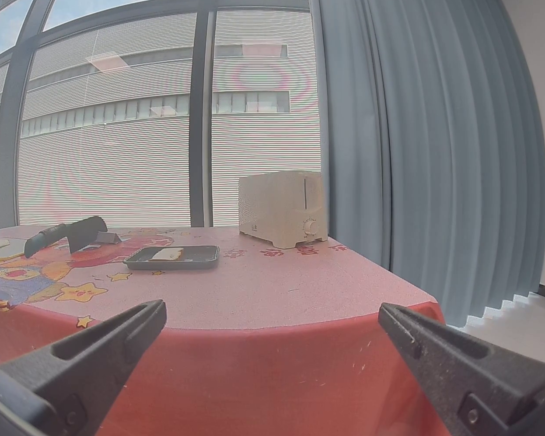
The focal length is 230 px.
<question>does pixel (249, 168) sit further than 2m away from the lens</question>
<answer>nope</answer>
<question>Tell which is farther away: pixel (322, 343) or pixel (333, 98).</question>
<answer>It would be pixel (333, 98).</answer>
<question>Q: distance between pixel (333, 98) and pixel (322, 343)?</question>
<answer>Straight line: 0.923m.</answer>
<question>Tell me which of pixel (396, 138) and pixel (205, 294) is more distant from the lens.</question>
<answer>Pixel (396, 138) is further away.</answer>
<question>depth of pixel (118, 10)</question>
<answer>It's roughly 0.866m from the lens.</answer>
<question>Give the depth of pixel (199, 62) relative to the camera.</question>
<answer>Close to 0.919m.</answer>
